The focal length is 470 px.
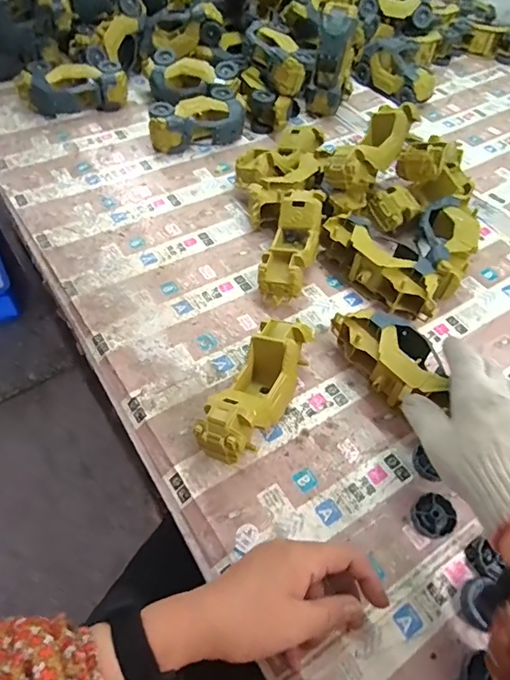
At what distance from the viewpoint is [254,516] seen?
431mm

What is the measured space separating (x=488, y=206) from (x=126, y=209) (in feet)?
1.781

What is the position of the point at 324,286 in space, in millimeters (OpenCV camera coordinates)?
(89, -68, 606)

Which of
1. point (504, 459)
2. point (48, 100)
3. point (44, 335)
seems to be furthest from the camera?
point (44, 335)

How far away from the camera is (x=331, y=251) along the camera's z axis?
618 mm

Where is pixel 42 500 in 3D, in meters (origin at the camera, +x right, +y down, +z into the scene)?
(-0.523, 0.397, 1.169)

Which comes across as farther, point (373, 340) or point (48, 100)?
point (48, 100)

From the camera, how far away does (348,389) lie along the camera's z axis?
0.514 m

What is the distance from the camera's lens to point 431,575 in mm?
410

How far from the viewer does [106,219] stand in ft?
2.166

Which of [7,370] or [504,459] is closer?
[504,459]

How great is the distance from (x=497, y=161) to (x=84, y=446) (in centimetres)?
110.2

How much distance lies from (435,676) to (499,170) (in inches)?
28.85

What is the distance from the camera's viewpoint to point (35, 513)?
1.159m

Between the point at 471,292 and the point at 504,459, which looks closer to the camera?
the point at 504,459

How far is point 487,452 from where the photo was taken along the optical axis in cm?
35.1

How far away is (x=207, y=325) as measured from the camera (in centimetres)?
56.2

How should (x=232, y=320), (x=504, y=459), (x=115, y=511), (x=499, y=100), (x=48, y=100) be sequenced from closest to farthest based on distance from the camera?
(x=504, y=459), (x=232, y=320), (x=48, y=100), (x=499, y=100), (x=115, y=511)

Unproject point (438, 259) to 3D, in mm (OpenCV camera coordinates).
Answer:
(220, -97, 568)

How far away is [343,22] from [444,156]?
0.293 metres

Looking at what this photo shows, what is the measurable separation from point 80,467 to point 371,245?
96.0 cm

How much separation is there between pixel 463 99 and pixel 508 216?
363 mm

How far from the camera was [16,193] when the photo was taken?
678mm
